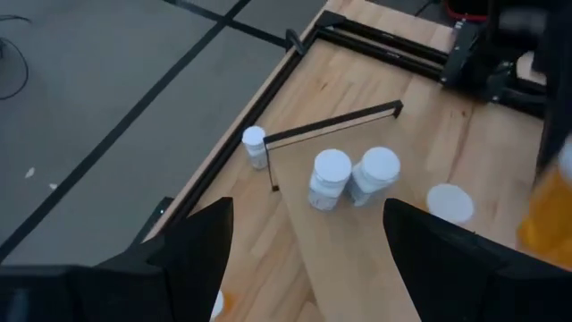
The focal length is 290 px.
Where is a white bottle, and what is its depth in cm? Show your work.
Position in the image: (332, 162)
Edges: (312, 176), (345, 183)
Size in the image = sqrt((345 - 312)^2 + (183 - 176)^2) = 34 px
Physical size ≈ 3.6 cm
Distance = focal length * physical size / size in the image = 290 * 3.6 / 34 = 30.7 cm
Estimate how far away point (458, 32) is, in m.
0.666
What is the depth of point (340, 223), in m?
0.361
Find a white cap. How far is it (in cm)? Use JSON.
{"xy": [450, 201], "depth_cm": 29.9}
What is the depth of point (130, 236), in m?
1.343
